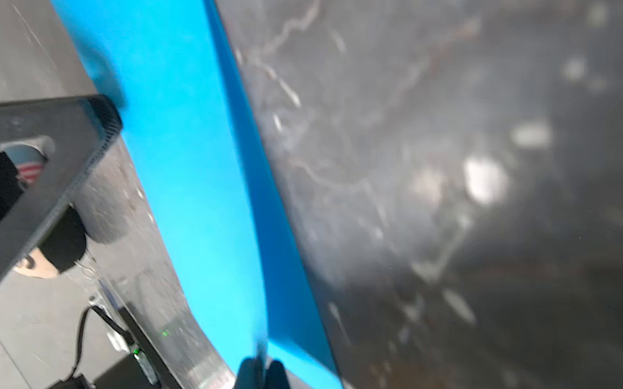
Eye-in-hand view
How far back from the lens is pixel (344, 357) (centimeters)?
9.1 centimeters.
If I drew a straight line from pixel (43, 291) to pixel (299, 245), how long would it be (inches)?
28.5 inches.
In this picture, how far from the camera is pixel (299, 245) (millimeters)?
83 millimeters.
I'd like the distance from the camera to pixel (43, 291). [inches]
24.1 inches.
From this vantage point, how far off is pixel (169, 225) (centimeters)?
14.5 centimeters.
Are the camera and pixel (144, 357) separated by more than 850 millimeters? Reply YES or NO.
NO.
